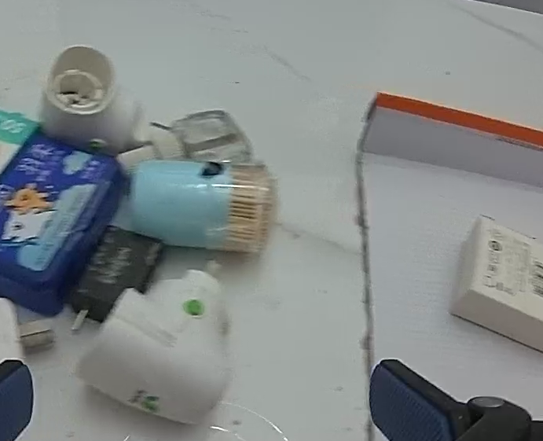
[request] How far from the camera would you say the point at [78, 29] is?
[reply] about 42.2 centimeters
[request] How much distance lies between the point at [76, 137] and the point at [376, 239], point to point?
[reply] about 17.9 centimeters
[request] depth from camera for the point at [456, 360]
[reply] about 29.7 centimeters
[request] Find the distance between the point at [76, 137] and the camera.
[reply] about 30.6 centimeters
[request] Need depth of the point at [328, 251] from the camera.
[reply] about 33.0 centimeters
[request] Estimate the distance from the camera to the point at [376, 239].
[reply] about 33.8 centimeters
